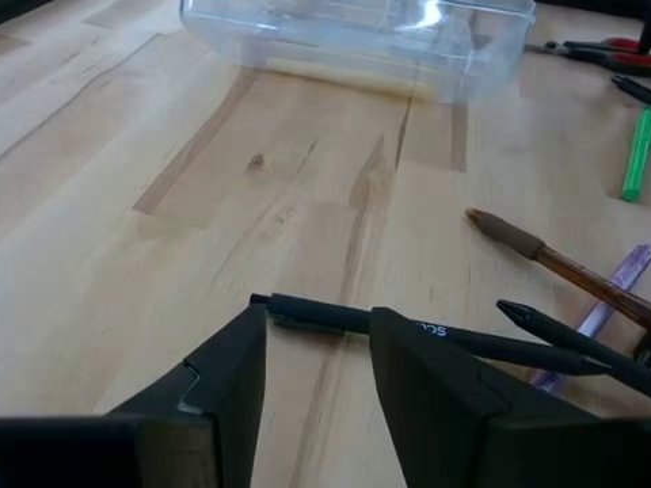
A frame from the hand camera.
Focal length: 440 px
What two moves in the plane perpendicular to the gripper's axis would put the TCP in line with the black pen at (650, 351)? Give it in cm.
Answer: The sideways and vertical offset from the gripper's axis to the black pen at (650, 351) is 15.6 cm right and 5.5 cm down.
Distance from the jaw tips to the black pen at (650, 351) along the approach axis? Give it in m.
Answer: Approx. 0.071 m.
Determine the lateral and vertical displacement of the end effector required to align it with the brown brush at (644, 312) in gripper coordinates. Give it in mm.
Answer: Move the gripper 149 mm right and 36 mm down.
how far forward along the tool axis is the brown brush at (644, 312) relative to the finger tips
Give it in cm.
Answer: Roughly 7.3 cm.
